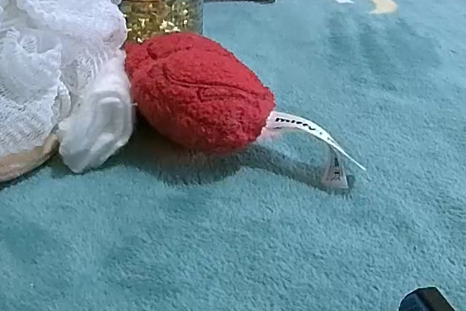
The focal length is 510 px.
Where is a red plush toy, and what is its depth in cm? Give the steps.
Position in the image: (195, 94)
Edges: (157, 131), (228, 51)
Size in pixels = sqrt((228 - 157)**2 + (131 - 51)**2) = 107 px
Actual size ~ 3.3 cm
Distance = focal length * actual size / size in pixels = 510 * 3.3 / 107 = 15.7 cm
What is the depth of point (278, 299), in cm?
11.5
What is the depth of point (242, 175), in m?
0.156
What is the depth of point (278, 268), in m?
0.123
